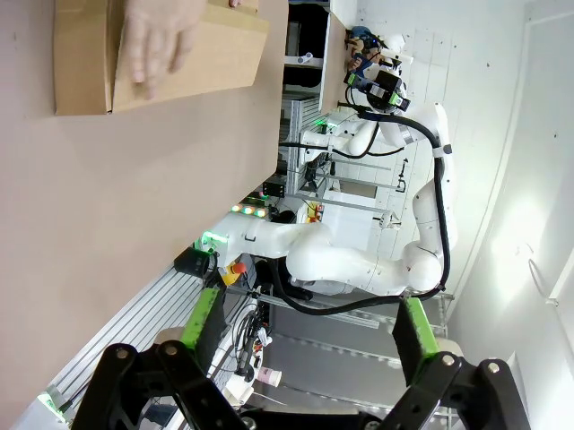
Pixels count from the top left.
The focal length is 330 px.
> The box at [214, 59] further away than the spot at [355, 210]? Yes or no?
No
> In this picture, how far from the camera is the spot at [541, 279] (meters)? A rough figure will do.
2.03 meters
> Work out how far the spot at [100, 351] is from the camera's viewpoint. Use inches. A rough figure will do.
24 inches
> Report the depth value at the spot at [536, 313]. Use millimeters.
1987 millimeters
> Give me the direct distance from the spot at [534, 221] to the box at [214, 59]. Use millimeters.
2977 millimeters
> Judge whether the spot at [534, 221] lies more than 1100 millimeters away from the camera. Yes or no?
Yes
